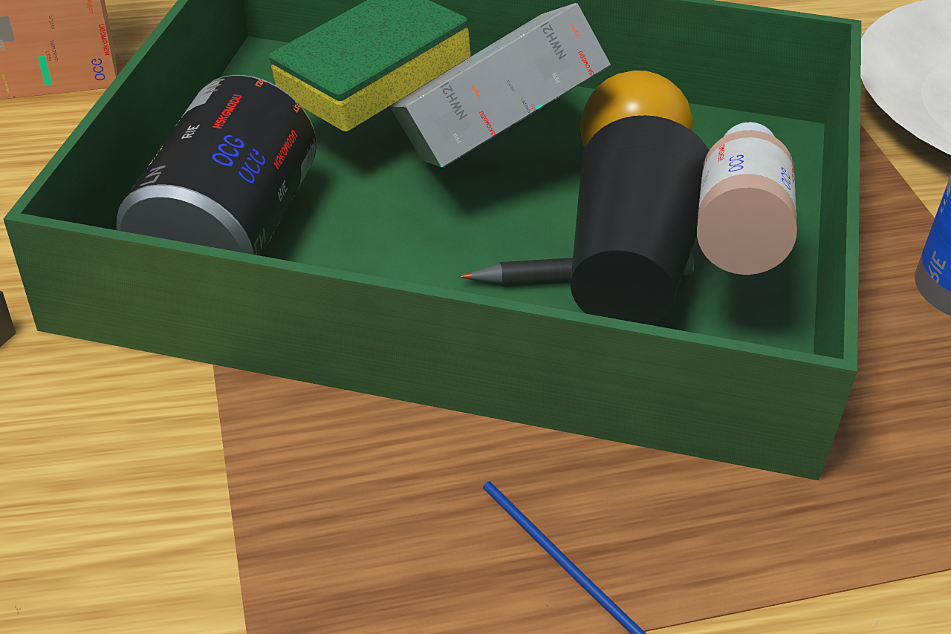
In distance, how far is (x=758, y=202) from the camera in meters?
0.58

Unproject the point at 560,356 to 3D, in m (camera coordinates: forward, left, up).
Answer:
(0.572, -0.039, -0.018)

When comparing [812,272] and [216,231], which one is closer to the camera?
[216,231]

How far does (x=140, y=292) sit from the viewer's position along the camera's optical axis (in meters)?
0.61

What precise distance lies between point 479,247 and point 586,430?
0.473 ft

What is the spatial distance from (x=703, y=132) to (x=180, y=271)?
1.169 ft

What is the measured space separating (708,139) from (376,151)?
8.16 inches

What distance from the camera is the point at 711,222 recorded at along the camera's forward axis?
593mm

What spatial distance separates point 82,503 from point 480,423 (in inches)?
7.43

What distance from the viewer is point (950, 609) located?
1.774 feet

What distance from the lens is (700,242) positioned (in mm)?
600

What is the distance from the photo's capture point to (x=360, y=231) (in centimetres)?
70.6

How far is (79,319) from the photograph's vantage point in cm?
63.2

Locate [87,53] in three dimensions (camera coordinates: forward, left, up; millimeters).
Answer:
(787, 245, 167)

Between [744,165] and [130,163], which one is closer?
[744,165]

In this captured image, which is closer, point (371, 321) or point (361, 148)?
point (371, 321)

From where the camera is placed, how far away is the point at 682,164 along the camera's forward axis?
2.119 feet
